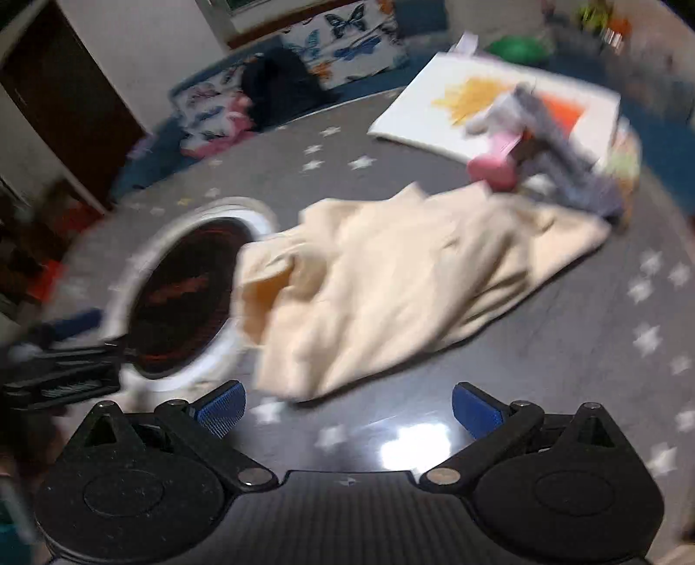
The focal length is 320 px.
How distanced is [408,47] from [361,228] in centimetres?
171.3

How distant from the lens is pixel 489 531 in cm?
4.0

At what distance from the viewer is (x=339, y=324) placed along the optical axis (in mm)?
223

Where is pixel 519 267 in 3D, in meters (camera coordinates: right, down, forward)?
(0.121, -0.027, 0.210)

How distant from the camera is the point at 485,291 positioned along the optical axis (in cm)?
21.3

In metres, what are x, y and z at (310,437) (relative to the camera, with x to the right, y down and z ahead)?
(-0.030, 0.096, 0.220)

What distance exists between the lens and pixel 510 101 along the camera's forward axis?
23.4 centimetres

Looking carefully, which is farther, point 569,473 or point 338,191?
point 338,191

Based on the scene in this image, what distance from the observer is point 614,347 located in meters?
0.176

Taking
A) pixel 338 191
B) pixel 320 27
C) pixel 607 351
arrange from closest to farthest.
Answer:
pixel 607 351
pixel 338 191
pixel 320 27

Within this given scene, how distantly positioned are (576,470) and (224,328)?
0.309 metres

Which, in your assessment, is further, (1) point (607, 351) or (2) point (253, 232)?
(2) point (253, 232)

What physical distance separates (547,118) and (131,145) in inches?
101.86

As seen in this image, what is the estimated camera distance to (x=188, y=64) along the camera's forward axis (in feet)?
4.518

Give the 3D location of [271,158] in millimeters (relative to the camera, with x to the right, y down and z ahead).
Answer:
(-124, -224, 450)

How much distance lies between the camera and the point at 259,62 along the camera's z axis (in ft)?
3.447

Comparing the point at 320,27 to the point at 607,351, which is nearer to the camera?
the point at 607,351

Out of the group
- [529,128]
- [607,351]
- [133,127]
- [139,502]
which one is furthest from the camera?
[133,127]

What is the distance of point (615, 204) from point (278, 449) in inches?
13.78

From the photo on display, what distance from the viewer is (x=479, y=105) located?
32.2 cm

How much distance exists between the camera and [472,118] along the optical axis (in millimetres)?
300

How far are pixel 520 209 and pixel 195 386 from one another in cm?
32.7

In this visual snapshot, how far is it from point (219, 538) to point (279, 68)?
5.068 ft
